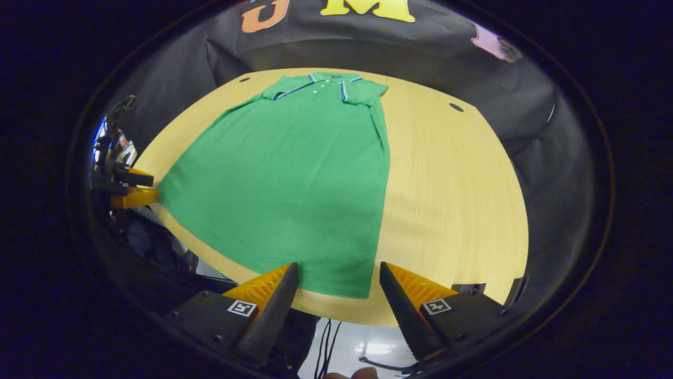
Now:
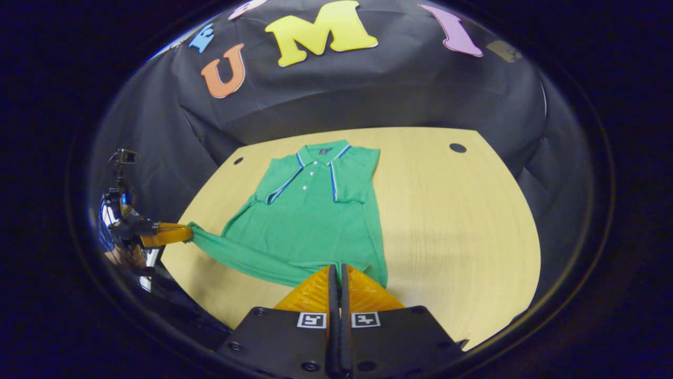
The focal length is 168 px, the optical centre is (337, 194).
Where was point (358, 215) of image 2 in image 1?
[365, 112]
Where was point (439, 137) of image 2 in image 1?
[442, 97]
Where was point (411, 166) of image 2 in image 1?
[414, 101]
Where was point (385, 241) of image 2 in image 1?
[390, 133]
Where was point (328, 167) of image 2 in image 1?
[339, 85]
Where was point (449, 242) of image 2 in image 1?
[447, 151]
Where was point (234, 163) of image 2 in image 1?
[240, 81]
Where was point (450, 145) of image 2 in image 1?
[450, 103]
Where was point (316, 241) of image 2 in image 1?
[320, 122]
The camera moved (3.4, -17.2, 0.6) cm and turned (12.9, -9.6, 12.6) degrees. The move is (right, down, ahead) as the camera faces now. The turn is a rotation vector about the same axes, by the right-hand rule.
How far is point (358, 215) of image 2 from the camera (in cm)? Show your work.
Same point in image 1: (365, 112)
Lens distortion: too large to triangulate
Depth by eye ≈ 31.5 cm
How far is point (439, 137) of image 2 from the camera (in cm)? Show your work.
Same point in image 1: (442, 97)
Lens distortion: too large to triangulate
Depth by eye ≈ 44.0 cm
